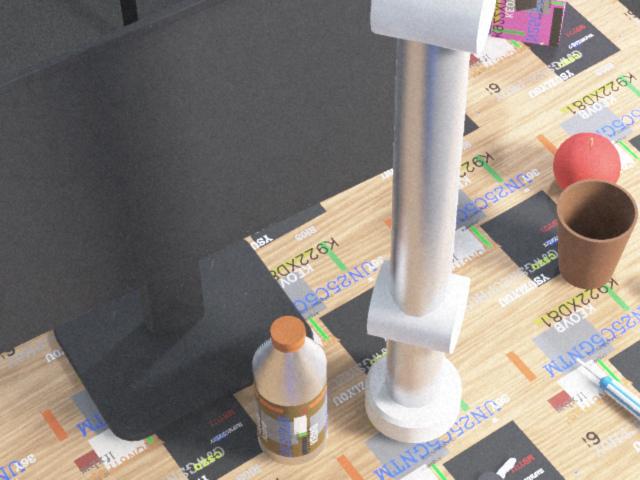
[INFO] the bottle located at column 290, row 394 distance from lens: 1.43 m
[INFO] the monitor located at column 178, row 187 distance from lens: 1.43 m
[INFO] distance from camera to the cup located at column 596, row 220: 1.64 m
[INFO] Euclidean the cup located at column 596, row 220–the bottle located at column 290, row 394: 0.40 m
[INFO] farther from lens, the surface at column 72, row 37 or the surface at column 204, row 326: The surface at column 72, row 37
[INFO] estimated depth of the surface at column 300, row 166: 1.51 m
[INFO] the surface at column 517, row 0-the surface at column 254, row 98 closer to camera: The surface at column 254, row 98
